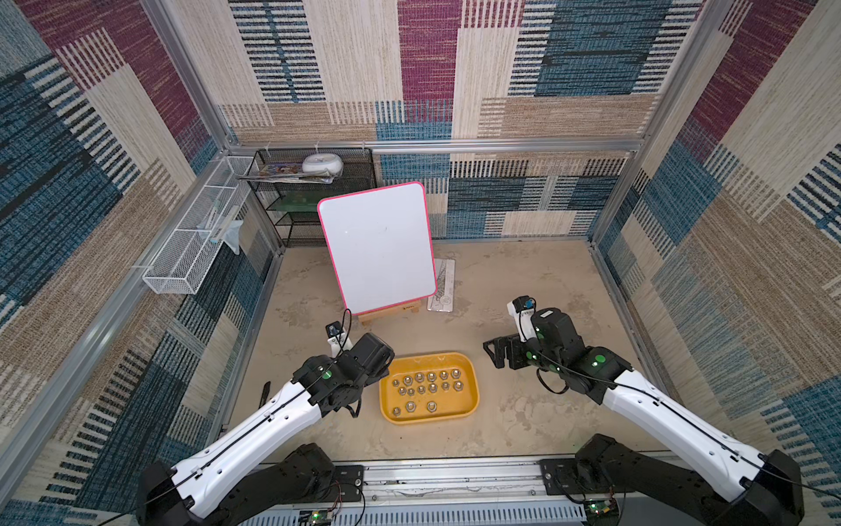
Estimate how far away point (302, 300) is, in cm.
107.5
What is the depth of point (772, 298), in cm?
63.3
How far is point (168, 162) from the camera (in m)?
0.747
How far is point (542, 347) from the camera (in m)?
0.619
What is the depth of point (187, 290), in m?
0.656
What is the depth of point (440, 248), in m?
1.222
